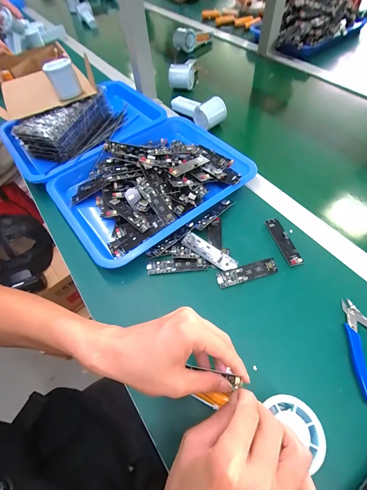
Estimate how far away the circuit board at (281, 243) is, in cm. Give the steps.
Opposite edges: (269, 219), (297, 265)
True size ~ 8.7 cm
Size in pixels = sqrt((297 - 269)**2 + (265 - 219)**2) = 54 px
Focal length ~ 240 px
Depth = focal length * true size / size in pixels = 240 * 8.7 / 54 = 38.7 cm
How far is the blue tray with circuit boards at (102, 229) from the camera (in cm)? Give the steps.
Opposite edges: (89, 256), (243, 154)
True size ~ 34.1 cm
Size in pixels = sqrt((243 - 89)**2 + (256 - 154)**2) = 185 px
Depth = focal length * true size / size in pixels = 240 * 34.1 / 185 = 44.2 cm
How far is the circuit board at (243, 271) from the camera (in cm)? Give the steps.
Opposite edges: (217, 282), (275, 264)
True size ~ 9.0 cm
Size in pixels = sqrt((275 - 217)**2 + (282 - 264)**2) = 61 px
Depth = focal length * true size / size in pixels = 240 * 9.0 / 61 = 35.4 cm
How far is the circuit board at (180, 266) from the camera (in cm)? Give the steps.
Opposite edges: (146, 268), (207, 263)
True size ~ 9.5 cm
Size in pixels = sqrt((207 - 146)**2 + (268 - 263)**2) = 61 px
Depth = focal length * true size / size in pixels = 240 * 9.5 / 61 = 37.4 cm
